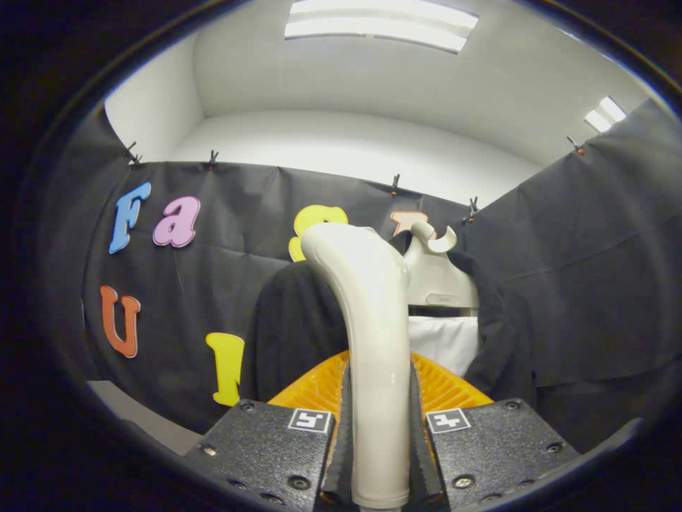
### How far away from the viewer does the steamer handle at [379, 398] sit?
approximately 0.083 m

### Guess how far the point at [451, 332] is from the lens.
approximately 0.223 m

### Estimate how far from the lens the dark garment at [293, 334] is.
approximately 0.215 m

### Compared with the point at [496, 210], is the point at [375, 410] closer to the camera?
yes

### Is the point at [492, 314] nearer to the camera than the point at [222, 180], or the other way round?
the point at [492, 314]

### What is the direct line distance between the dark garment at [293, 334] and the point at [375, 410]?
approximately 0.150 m

